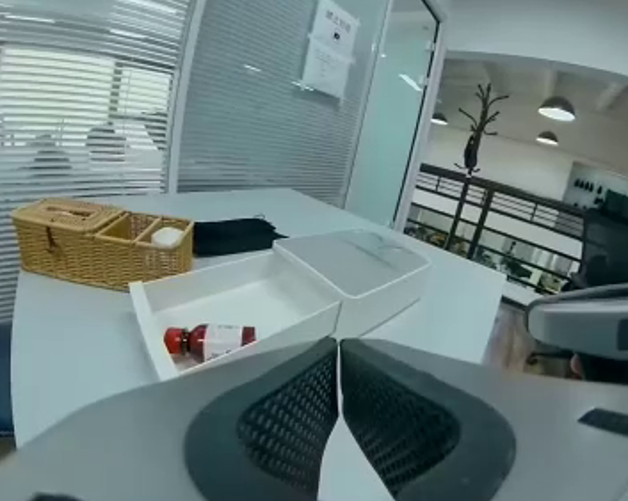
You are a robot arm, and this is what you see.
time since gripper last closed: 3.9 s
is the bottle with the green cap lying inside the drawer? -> there's a bottle lying in the drawer, but its cap is red, not green.
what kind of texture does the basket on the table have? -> a woven, wicker-like texture
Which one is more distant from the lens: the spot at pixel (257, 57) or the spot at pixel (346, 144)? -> The spot at pixel (346, 144).
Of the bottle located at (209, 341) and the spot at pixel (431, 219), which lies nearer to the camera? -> The bottle located at (209, 341).
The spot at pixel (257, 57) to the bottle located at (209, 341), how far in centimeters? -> 101.5 cm.
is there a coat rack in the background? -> yes, a dark coat rack stands near the railing.
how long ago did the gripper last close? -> the gripper last closed 3.9 s ago.
